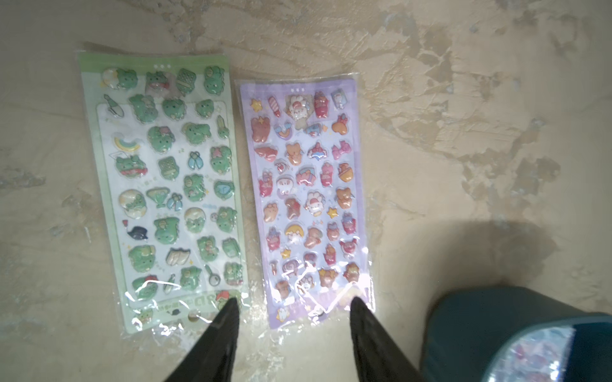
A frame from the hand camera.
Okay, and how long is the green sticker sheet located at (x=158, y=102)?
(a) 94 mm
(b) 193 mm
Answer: (b)
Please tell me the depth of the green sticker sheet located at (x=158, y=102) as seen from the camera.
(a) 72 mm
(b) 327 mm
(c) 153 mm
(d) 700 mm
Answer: (c)
